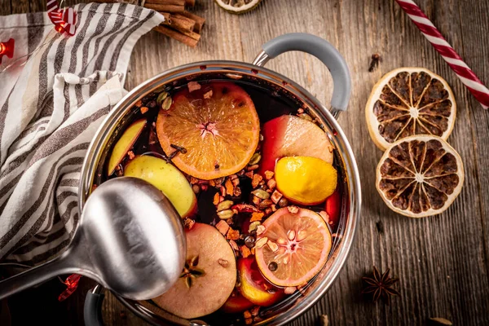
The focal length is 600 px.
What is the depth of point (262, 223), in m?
0.450
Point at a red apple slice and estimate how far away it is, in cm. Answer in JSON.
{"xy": [202, 275], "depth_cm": 44.1}
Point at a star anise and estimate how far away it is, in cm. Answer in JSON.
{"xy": [380, 285], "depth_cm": 48.2}
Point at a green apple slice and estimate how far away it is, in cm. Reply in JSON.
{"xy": [165, 182], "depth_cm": 43.5}
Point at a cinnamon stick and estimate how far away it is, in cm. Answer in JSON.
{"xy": [177, 35], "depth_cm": 47.4}
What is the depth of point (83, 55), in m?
0.463
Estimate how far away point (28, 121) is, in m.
0.454
